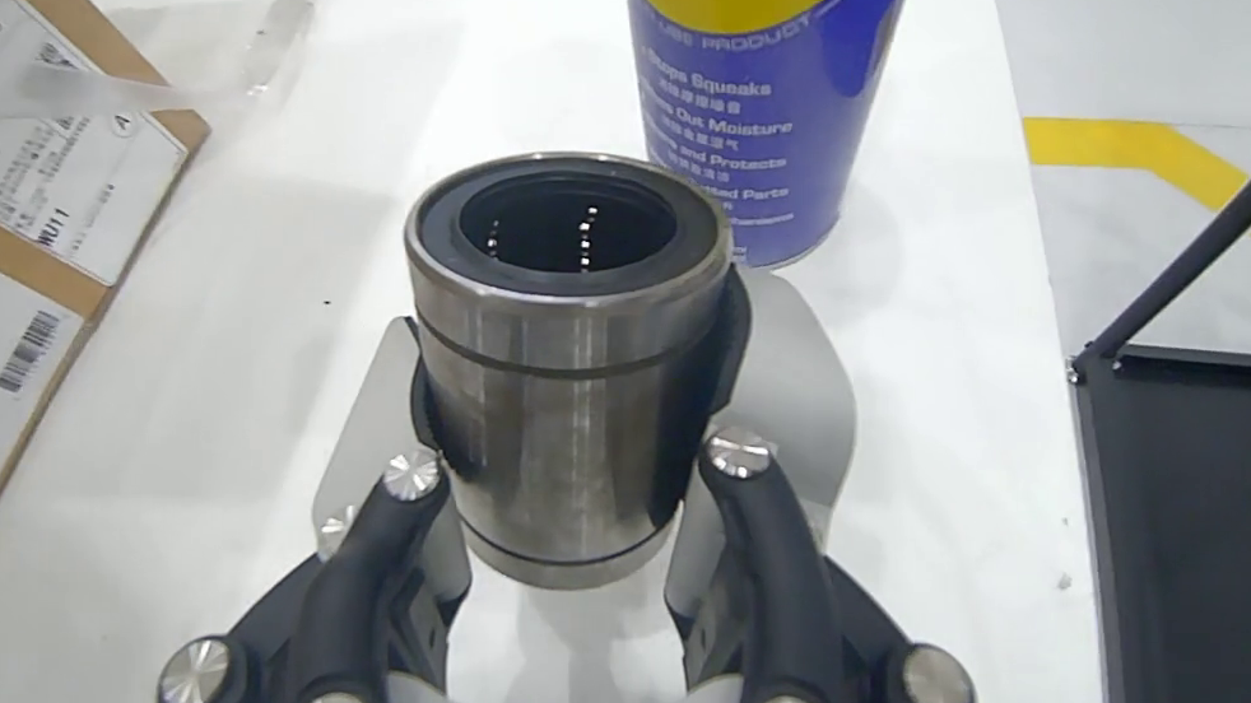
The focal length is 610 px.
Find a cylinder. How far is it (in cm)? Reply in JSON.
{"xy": [566, 284], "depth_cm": 8.6}
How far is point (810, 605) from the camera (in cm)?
6.9
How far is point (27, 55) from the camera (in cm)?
20.8
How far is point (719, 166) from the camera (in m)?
0.165
